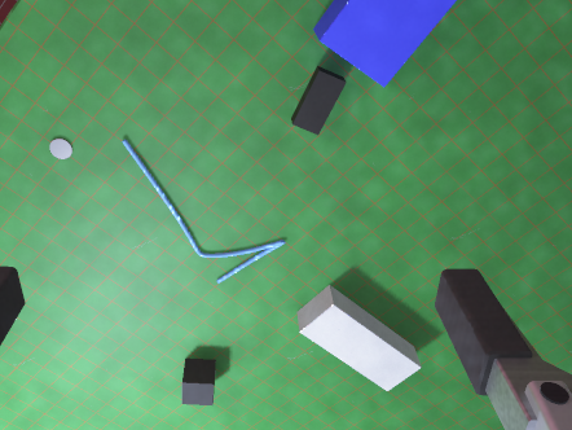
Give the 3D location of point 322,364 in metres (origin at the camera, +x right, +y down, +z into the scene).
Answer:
(0.037, 0.155, 0.553)

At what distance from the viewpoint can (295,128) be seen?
41.4 cm

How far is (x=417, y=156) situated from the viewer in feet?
1.422

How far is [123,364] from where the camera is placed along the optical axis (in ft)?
1.765

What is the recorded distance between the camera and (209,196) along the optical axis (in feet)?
1.445

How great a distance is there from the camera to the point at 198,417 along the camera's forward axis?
0.586 m

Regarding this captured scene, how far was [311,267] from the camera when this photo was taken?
0.487 m

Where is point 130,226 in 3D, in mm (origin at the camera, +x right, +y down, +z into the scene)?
(-139, 10, 451)

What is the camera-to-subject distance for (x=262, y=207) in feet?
1.476

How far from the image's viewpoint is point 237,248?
18.51 inches
